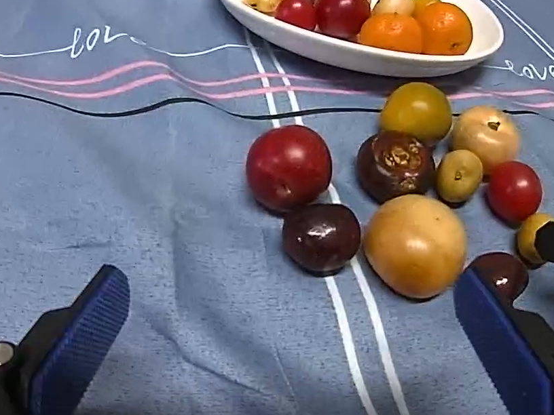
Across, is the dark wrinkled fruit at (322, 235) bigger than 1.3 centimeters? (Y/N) Y.
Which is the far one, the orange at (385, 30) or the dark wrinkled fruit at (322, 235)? The orange.
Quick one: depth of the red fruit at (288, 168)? Approx. 7.0 inches.
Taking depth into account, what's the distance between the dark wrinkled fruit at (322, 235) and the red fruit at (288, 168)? Approx. 1.3 inches.
